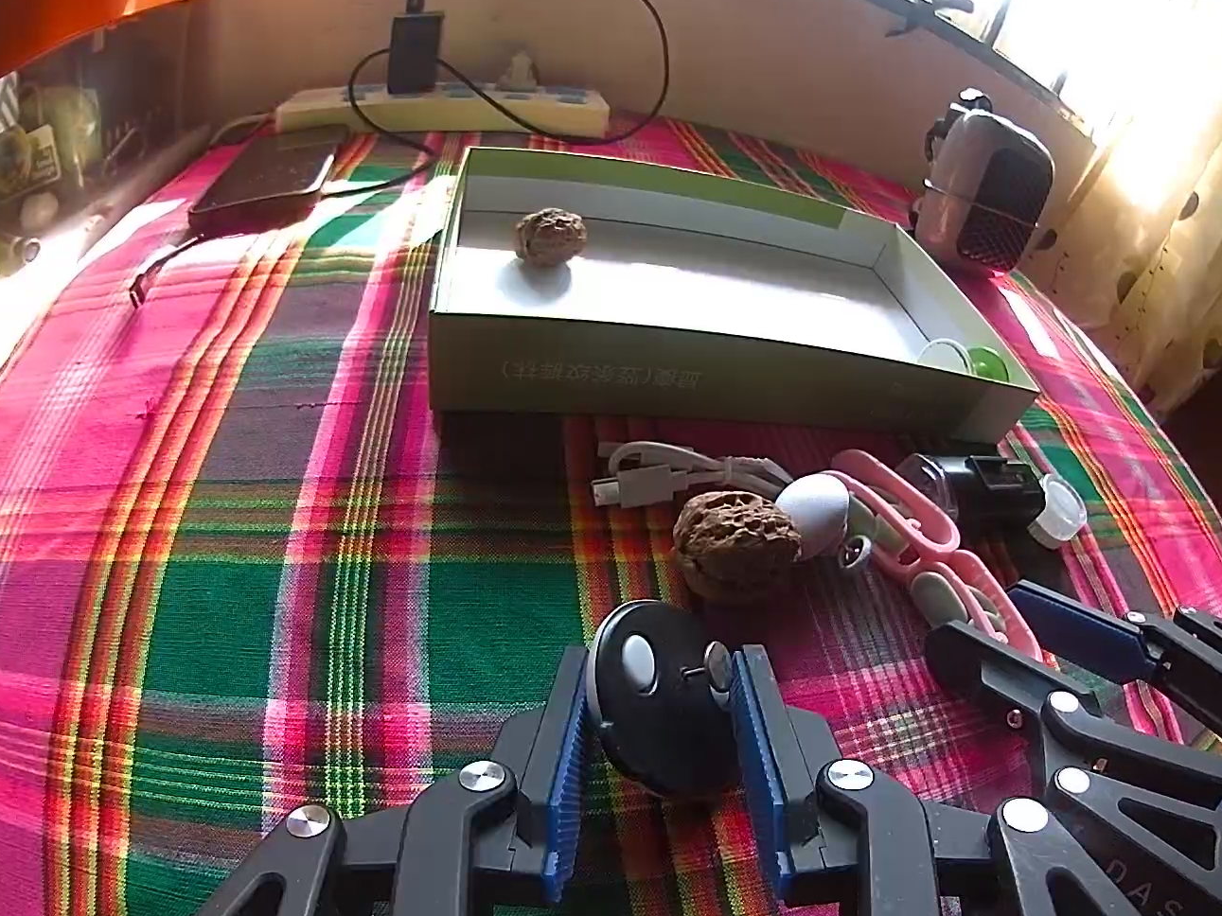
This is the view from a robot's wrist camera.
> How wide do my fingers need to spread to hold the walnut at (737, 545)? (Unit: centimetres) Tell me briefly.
About 3.0 cm across.
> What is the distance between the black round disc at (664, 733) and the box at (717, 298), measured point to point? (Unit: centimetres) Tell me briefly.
Looks like 19.6 cm.
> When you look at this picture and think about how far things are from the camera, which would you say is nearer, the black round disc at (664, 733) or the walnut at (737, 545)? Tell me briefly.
the black round disc
